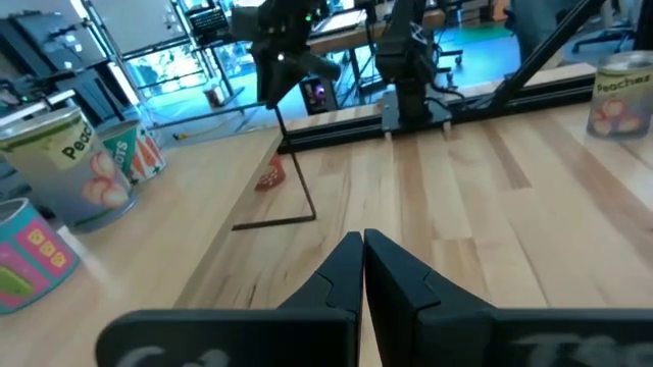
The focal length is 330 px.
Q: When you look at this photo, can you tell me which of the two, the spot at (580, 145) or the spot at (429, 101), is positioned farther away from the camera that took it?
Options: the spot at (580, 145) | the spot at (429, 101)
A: the spot at (429, 101)
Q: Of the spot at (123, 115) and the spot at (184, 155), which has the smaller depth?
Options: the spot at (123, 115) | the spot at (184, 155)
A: the spot at (184, 155)
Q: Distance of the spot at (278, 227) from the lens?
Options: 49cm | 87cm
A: 49cm
